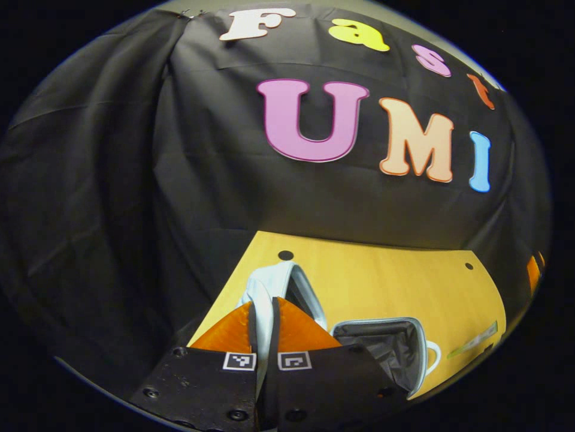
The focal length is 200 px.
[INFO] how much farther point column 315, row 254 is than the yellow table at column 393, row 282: 5.2 inches
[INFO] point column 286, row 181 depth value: 24.7 inches
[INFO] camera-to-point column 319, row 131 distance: 20.3 inches
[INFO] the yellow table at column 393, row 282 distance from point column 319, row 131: 22.8 inches
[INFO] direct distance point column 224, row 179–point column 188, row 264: 19.3 inches
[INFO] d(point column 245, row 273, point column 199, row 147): 19.9 inches
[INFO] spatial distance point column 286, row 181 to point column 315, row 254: 11.8 inches
